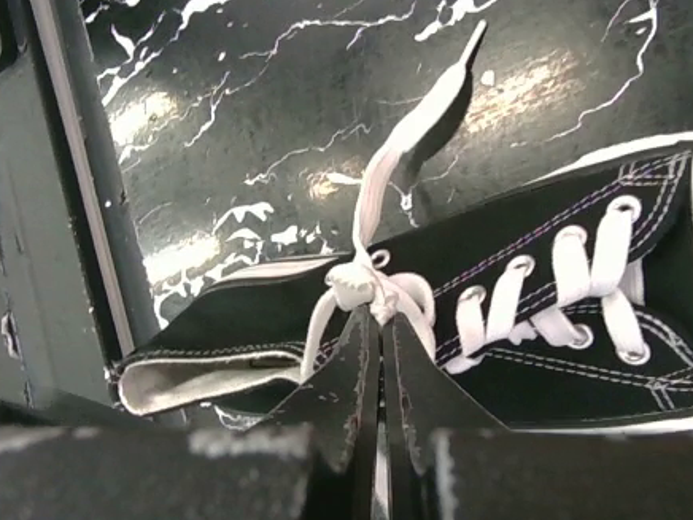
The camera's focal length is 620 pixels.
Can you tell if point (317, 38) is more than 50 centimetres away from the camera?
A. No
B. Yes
A

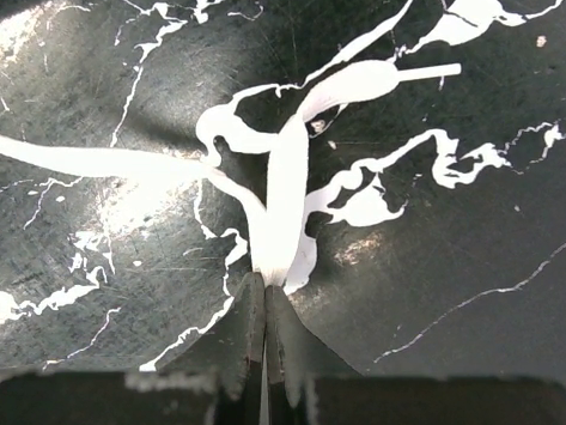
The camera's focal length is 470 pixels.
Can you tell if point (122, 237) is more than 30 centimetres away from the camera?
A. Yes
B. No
B

